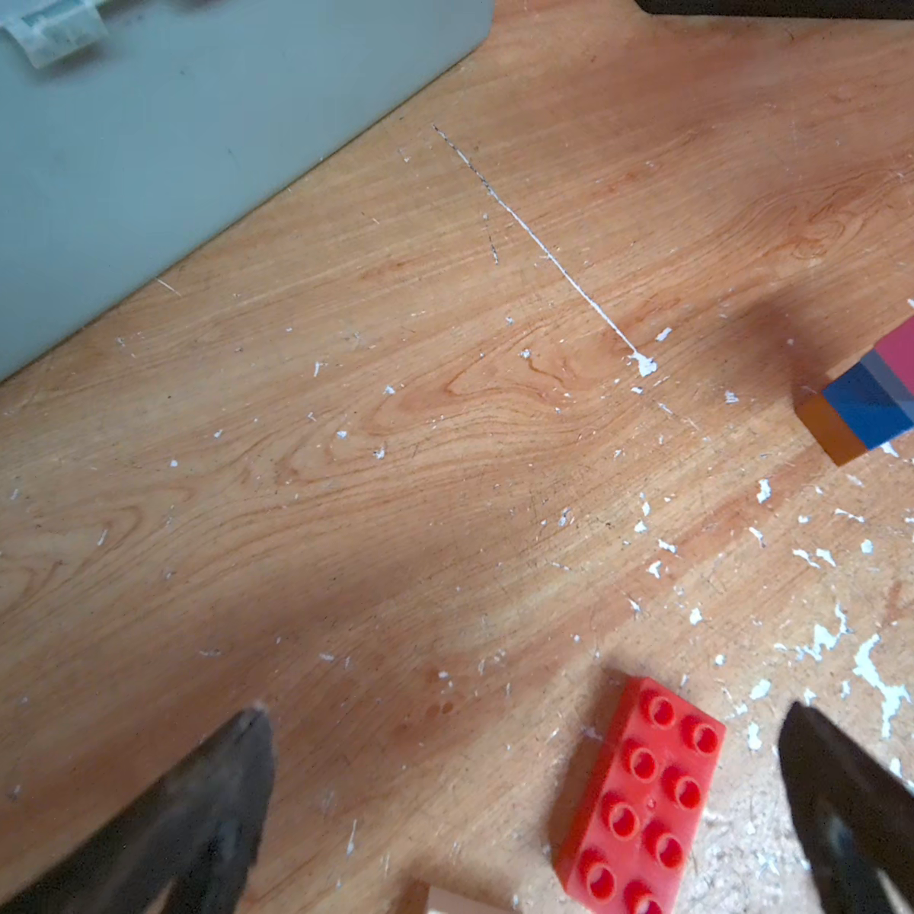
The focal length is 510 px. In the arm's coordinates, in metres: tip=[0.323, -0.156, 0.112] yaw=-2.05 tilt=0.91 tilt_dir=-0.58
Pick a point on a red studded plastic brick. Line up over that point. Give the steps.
Red studded plastic brick: pixel (626, 848)
Where the gripper would land: (486, 714)
Gap right in the image ≈ 0.043 m
Gap up in the image ≈ -0.035 m
Image right, in the arm's axes = (cos(yaw), sin(yaw)) = (cos(-2.05), sin(-2.05)) = (-0.461, -0.887)
Image up, in the arm's axes = (-sin(yaw), cos(yaw)) = (0.887, -0.461)
Move = gap right × image right + gap up × image up = 0.043 × (-0.461, -0.887) + (-0.035) × (0.887, -0.461) = (-0.051, -0.022) m
Goal = tip + move = (0.323, -0.156) + (-0.051, -0.022) = (0.272, -0.178) m
Distance to move = √((-0.051)² + (-0.022)²) = 0.056 m
Lined up already (within 0.02 m)? 0.056 ≥ 0.02, so no
